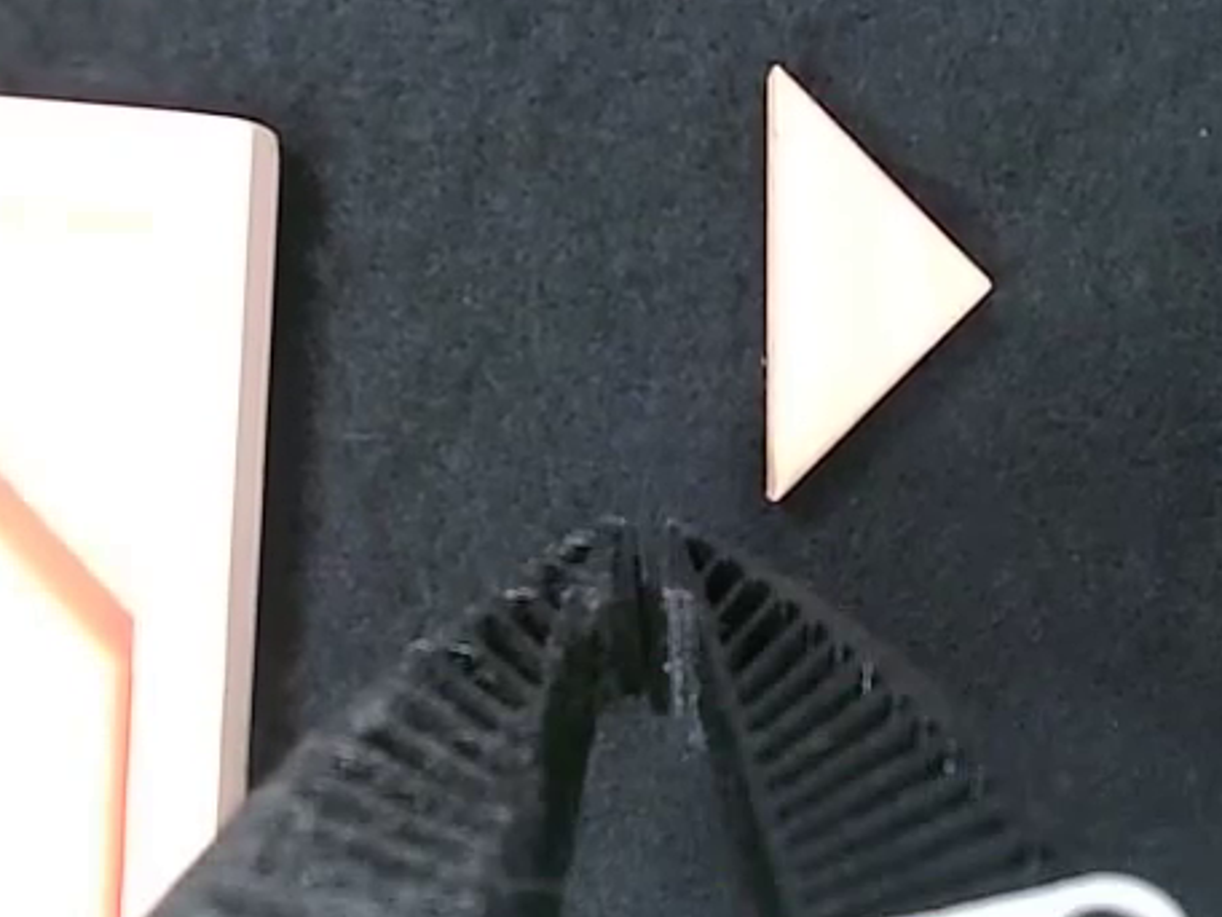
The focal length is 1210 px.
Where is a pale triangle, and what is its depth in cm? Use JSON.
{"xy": [845, 282], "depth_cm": 13.6}
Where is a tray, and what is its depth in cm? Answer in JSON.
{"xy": [138, 256], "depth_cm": 14.3}
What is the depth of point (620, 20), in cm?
14.3
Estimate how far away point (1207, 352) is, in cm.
14.8
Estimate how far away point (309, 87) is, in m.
0.142
